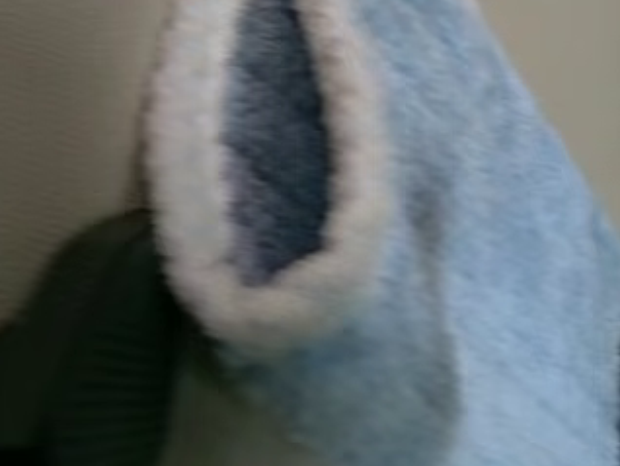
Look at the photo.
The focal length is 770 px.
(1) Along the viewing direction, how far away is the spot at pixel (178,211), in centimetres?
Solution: 8.3 cm
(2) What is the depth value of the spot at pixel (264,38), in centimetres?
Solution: 9.2 cm
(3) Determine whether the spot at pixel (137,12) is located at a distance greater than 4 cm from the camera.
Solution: yes
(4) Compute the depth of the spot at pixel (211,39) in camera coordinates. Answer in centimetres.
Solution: 9.0 cm
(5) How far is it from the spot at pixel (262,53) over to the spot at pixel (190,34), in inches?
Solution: 0.4 in
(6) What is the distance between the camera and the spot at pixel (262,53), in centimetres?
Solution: 9.1 cm
